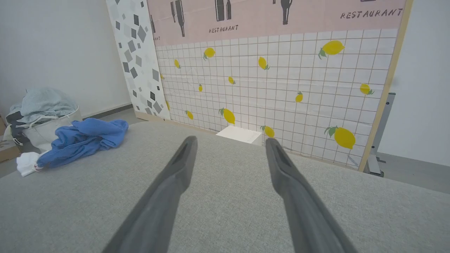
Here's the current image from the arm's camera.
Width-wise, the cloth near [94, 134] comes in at 8.6 cm.
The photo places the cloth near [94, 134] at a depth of 40.5 cm.
